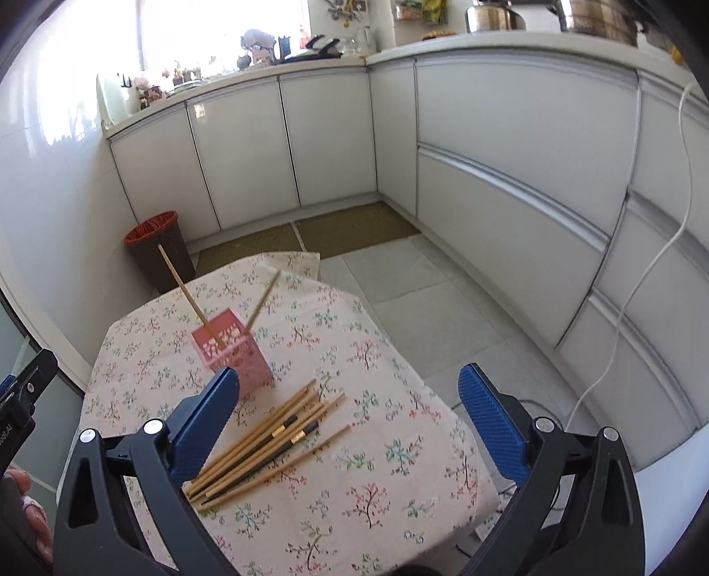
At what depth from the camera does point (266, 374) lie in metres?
0.359

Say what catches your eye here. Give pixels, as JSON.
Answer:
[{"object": "holder", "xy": [233, 344]}]

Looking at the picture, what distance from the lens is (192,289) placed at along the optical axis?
1.730ft

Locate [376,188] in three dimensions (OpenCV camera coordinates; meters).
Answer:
(0.113, -0.503, 1.321)

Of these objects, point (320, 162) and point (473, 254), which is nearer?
point (473, 254)

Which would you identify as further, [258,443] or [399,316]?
[399,316]

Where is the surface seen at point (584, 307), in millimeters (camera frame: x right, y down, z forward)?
(483, 37, 422)

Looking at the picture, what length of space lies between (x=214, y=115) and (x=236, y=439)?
1125 mm

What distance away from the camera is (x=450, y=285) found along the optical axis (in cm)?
87.2

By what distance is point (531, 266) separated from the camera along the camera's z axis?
55.8 cm

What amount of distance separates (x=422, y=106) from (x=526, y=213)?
49.8 cm

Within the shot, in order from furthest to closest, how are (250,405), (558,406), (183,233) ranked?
1. (183,233)
2. (558,406)
3. (250,405)

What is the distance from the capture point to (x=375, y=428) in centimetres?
30.2

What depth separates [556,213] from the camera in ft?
1.443

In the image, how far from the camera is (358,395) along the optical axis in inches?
13.43

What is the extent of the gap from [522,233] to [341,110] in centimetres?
91.2

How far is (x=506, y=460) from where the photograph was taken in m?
0.062

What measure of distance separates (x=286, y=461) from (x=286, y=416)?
64 mm
